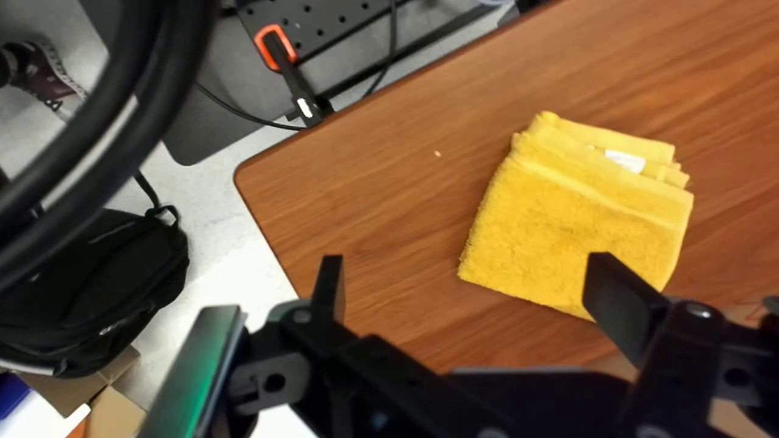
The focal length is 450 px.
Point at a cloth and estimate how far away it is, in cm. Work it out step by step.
Position in the image: (572, 205)
Endpoints: (488, 188), (679, 248)
Apparent size = √((679 − 488)² + (248 − 188)²) = 200 px
Actual size ≈ 18.0 cm
Distance = focal length × actual size / apparent size = 450 × 18.0 / 200 = 40.5 cm
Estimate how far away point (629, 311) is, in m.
0.133
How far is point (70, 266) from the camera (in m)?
0.995
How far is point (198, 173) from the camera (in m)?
1.253
